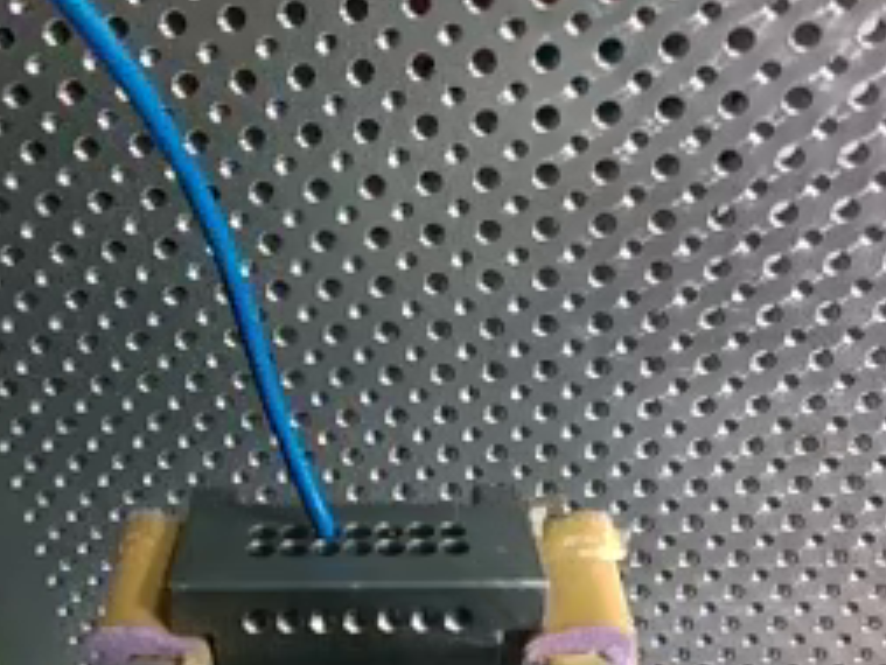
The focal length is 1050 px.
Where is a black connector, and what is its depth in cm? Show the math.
Pixel: (348, 593)
Opposite edges: (169, 582), (541, 582)
Size in pixels = 541 - 169 = 372 px
Physical size: about 4.0 cm
Distance from the camera = focal length * physical size / size in pixels = 1050 * 4.0 / 372 = 11.3 cm
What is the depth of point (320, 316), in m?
0.405
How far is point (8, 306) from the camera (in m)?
0.416
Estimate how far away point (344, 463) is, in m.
0.445
